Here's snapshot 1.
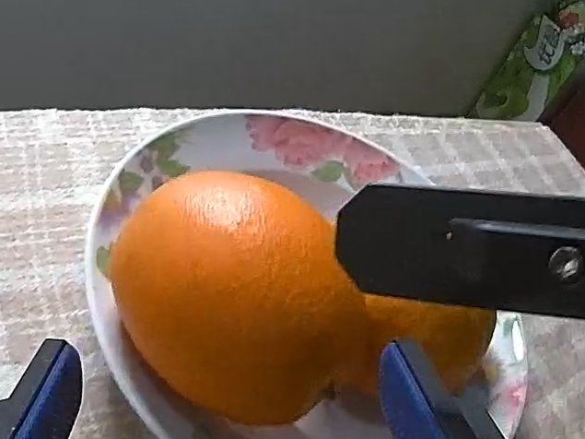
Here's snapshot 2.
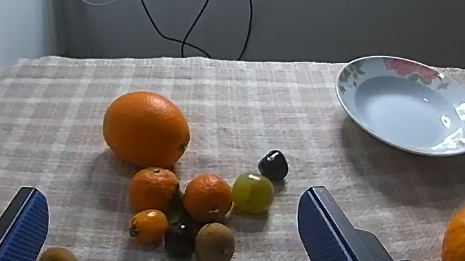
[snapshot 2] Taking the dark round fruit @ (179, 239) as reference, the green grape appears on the right side in the photo.
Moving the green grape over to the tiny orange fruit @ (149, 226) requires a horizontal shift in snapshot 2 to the left.
